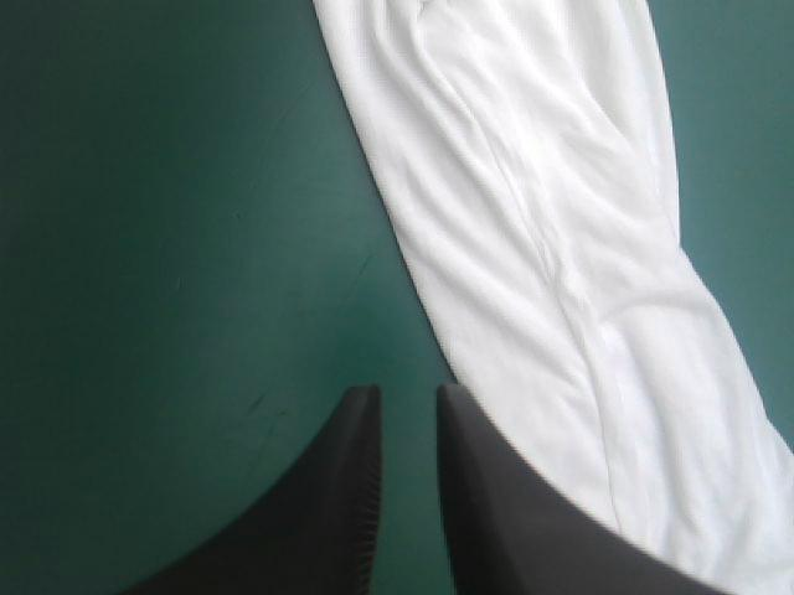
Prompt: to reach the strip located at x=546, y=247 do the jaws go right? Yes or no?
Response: yes

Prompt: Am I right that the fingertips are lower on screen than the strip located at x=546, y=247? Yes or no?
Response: yes

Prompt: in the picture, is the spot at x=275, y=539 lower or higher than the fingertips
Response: lower

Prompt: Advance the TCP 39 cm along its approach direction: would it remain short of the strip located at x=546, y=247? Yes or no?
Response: no

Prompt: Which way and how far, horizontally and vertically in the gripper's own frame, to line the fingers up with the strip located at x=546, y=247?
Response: right: 7.3 cm / down: 2.4 cm

